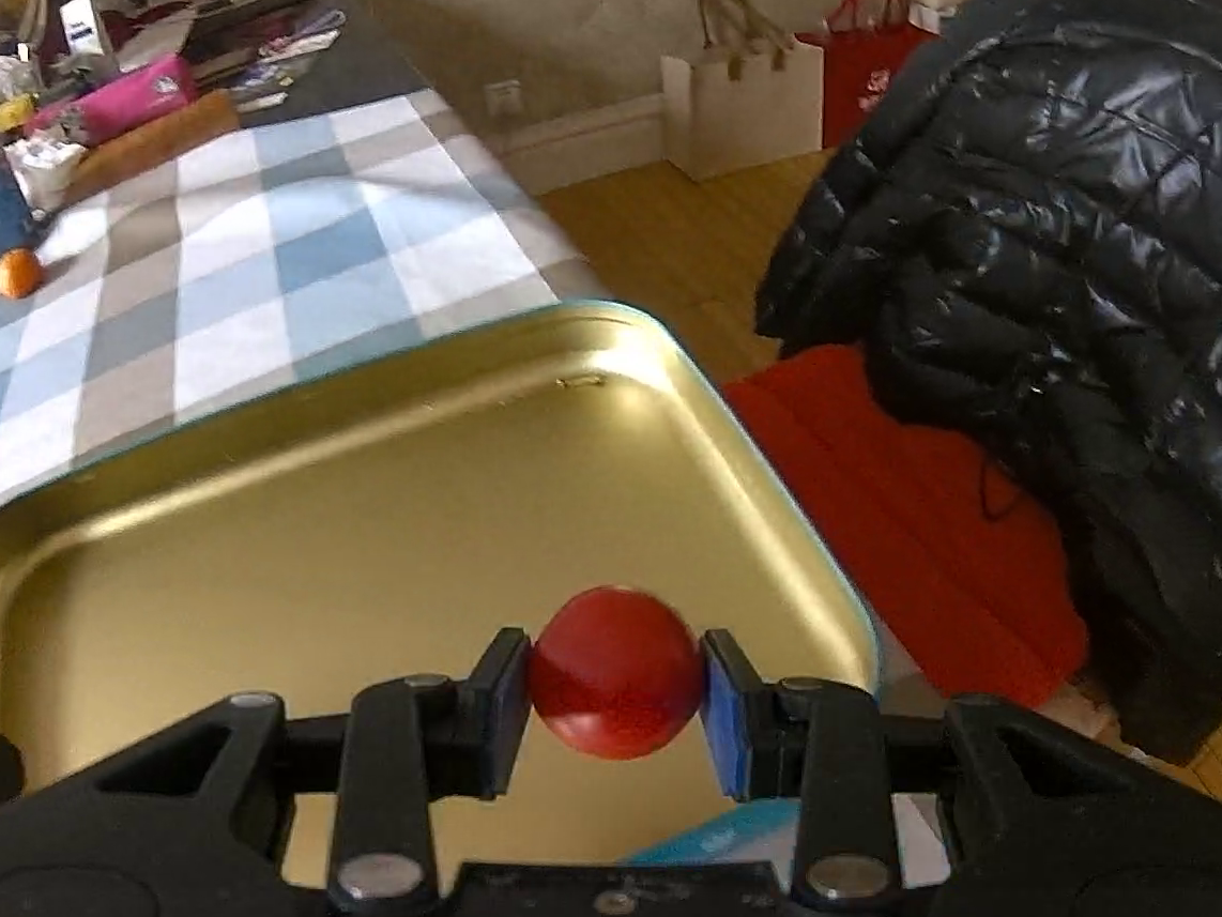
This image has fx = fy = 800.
If one sentence says the black puffer jacket near (1135, 308) is not left of centre and another says the black puffer jacket near (1135, 308) is not right of centre, which sentence is wrong, the first or the second?
a: the second
b: the first
a
If the arm slides the small red tomato near (615, 681) to the right in the image, does that move it away from or toward the black puffer jacket near (1135, 308)?
a: toward
b: away from
a
Suppose the small red tomato near (615, 681) and the black puffer jacket near (1135, 308) were aligned directly in front of the lens, one behind the other. Which would be hidden, the small red tomato near (615, 681) or the black puffer jacket near (1135, 308)?
a: the small red tomato
b: the black puffer jacket
b
